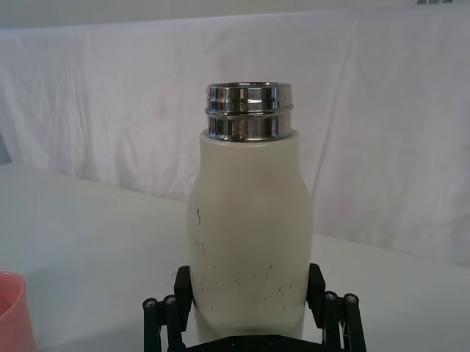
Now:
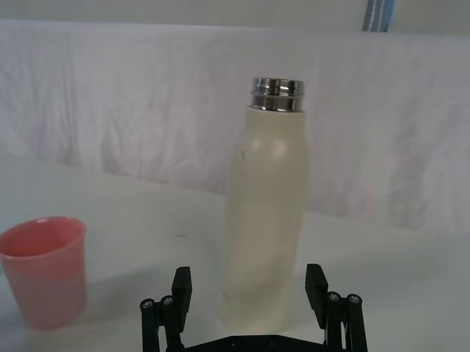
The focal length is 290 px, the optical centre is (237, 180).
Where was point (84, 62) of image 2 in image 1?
[93, 68]
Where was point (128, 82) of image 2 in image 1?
[137, 87]
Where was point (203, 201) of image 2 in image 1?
hidden
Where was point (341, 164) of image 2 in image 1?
[386, 180]
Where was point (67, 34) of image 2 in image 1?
[75, 39]
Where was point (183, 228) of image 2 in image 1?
[184, 262]
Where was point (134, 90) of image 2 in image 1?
[143, 96]
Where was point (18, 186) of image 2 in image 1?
[24, 204]
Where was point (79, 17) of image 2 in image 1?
[100, 20]
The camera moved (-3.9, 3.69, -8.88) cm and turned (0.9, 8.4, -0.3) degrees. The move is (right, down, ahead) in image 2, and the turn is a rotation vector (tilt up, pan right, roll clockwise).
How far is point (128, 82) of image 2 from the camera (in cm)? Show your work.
Same point in image 1: (137, 87)
Lens distortion: small
With the camera's turn undone = (137, 87) rotated by (-0.9, -8.4, 0.3) degrees = (88, 86)
Shift in x = 88 - 128 = -40 px
Pixels from centre = 88 - 237 = -149 px
Depth = (focal length * move right - pixels from centre * move ahead) / shift = (290 * (-3.9) - (-149) * (-8.88)) / (-40) = (-1131 - 1323.12) / (-40) = -2454.12 / (-40) = 61.4 cm
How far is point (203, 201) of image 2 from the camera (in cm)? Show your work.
Same point in image 1: hidden, so can't triangulate
Depth by eye ~ 53.2 cm
